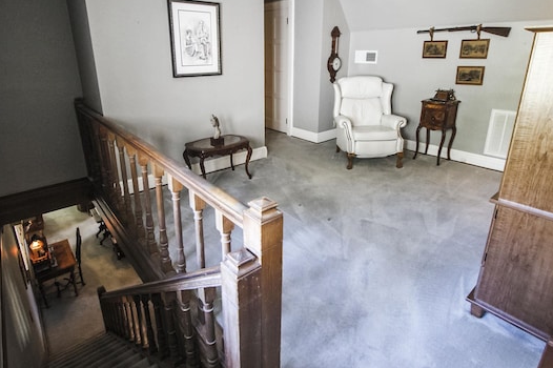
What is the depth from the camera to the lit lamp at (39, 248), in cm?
455.1
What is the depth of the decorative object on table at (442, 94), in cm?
386.1
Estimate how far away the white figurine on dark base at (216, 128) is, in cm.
332.2
